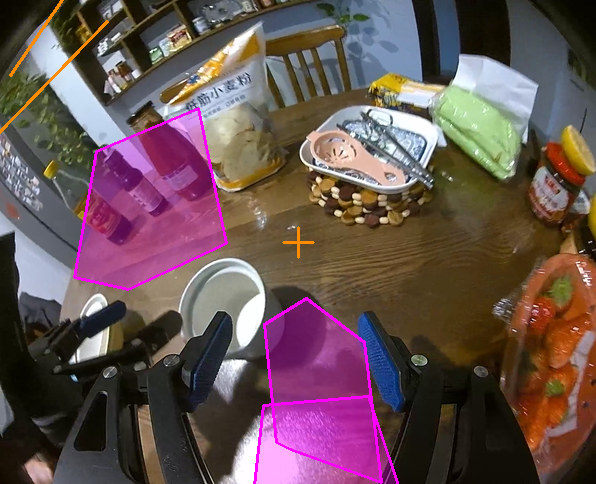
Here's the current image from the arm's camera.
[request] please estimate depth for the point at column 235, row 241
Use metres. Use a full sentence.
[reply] Relative to the camera, the point at column 235, row 241 sits at a depth of 0.287 meters.
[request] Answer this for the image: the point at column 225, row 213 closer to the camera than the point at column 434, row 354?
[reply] Nope
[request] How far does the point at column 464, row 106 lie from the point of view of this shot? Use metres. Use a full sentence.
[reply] From the look of it, the point at column 464, row 106 is 0.183 meters from the camera.
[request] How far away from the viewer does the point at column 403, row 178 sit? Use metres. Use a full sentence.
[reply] The point at column 403, row 178 has a depth from the camera of 0.213 meters.
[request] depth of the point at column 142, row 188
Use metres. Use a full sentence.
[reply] Seen from the camera, the point at column 142, row 188 lies at a depth of 0.336 meters.
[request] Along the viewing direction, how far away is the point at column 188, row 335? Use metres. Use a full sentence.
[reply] Looking through the camera, the point at column 188, row 335 is about 0.171 meters away.
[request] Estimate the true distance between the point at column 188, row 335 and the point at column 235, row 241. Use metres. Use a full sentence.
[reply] The point at column 188, row 335 and the point at column 235, row 241 sit about 0.144 meters from each other.
